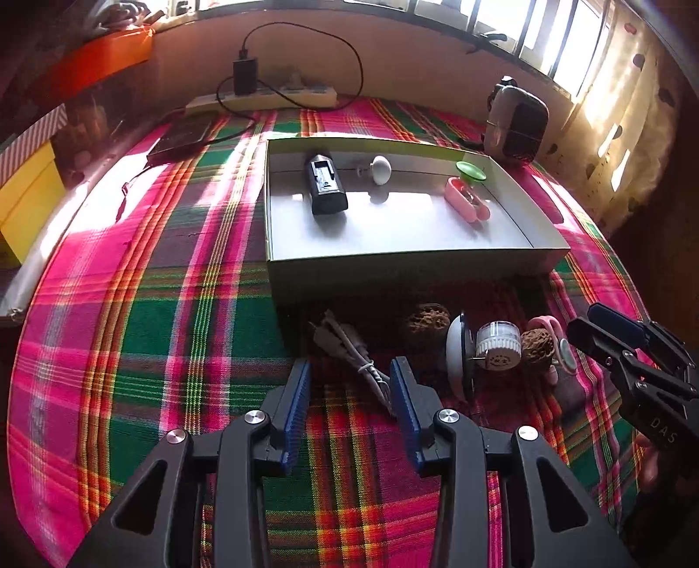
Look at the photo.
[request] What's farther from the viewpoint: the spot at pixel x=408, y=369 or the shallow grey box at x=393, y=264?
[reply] the shallow grey box at x=393, y=264
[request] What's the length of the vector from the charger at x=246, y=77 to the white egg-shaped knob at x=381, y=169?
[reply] 0.33 m
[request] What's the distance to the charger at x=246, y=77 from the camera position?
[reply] 0.31 m
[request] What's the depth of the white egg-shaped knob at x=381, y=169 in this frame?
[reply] 0.22 m
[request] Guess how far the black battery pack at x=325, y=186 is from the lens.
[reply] 0.19 m
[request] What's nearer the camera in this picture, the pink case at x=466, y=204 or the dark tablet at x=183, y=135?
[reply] the pink case
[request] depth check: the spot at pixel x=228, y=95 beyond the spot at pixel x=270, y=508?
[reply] yes
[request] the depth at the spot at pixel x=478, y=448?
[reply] 0.06 m
